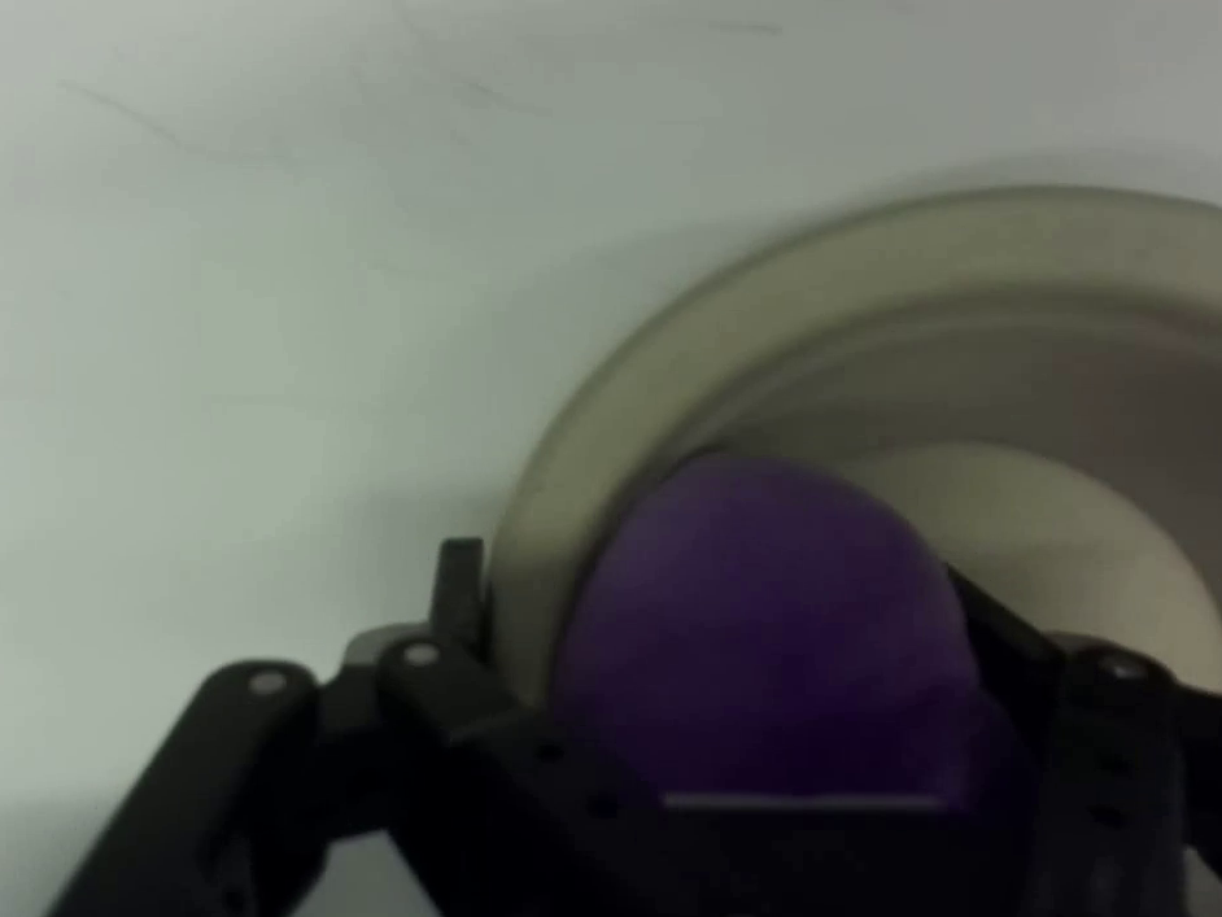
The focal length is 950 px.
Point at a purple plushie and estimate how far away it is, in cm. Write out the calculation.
Position in the image: (766, 666)
Edges: (573, 616), (967, 641)
Apparent span = √((967 - 573)² + (641 - 616)²) = 395 px
True span ≈ 5.6 cm
Depth = focal length · true span / apparent span = 950 · 5.6 / 395 = 13.5 cm
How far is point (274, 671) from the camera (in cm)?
11.5
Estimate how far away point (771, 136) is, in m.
0.167
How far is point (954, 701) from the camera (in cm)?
12.3
